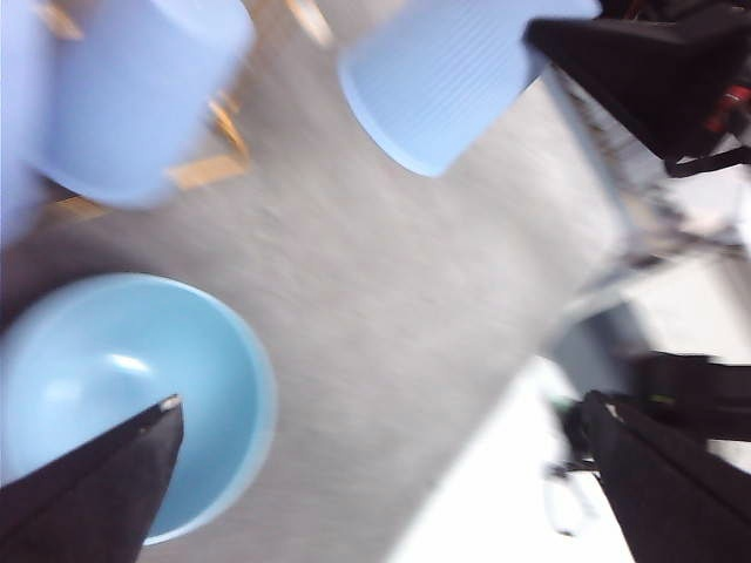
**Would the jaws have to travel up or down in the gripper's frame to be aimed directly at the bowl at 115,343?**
down

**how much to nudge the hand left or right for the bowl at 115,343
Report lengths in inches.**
left by 5.5in

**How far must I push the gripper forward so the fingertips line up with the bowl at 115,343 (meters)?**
about 0.141m

